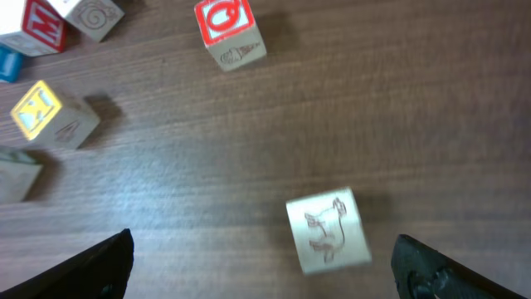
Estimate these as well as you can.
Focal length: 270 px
1. For an arm entering from the left edge of the camera's view, which of the animal cube at column 233, row 41 or the animal drawing at column 325, row 221 is first in line?
A: the animal drawing B: the animal cube
B
2. If a vertical line swept across the image from right to left, which would it hit last: the animal cube at column 233, row 41 or the animal drawing at column 325, row 221?
A: the animal drawing B: the animal cube
B
3. After applying np.flipud to the image, which would appear lower, the animal drawing at column 325, row 221 or the animal cube at column 233, row 41?
A: the animal cube B: the animal drawing
A
